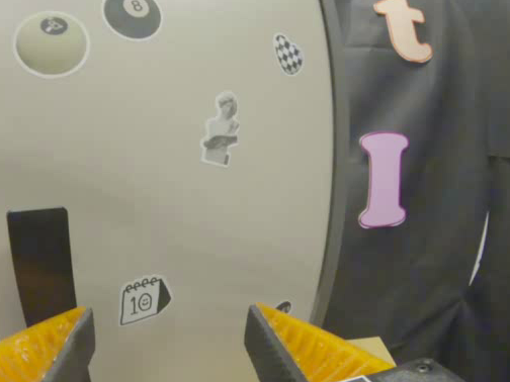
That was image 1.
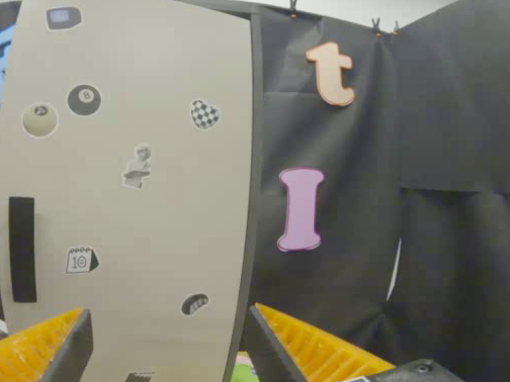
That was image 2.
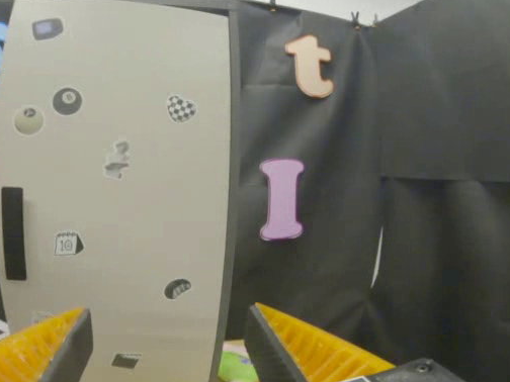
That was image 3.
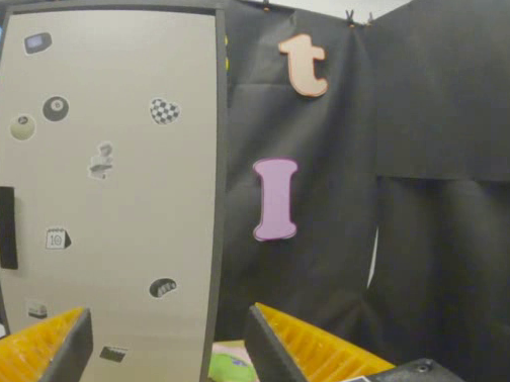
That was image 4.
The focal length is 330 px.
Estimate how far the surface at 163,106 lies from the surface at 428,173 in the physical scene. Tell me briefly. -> Estimated: 927 mm.
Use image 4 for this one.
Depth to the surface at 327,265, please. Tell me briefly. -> Roughly 1178 mm.
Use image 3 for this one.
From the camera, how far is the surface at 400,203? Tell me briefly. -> Depth: 1159 mm.
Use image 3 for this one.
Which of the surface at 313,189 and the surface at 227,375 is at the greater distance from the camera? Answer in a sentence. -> My answer is the surface at 313,189.
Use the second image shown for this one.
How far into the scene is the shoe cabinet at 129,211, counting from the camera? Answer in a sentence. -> I'd say 362 mm.
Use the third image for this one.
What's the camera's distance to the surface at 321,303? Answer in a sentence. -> It's about 1184 mm away.
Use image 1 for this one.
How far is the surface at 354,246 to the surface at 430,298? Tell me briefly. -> roughly 406 mm
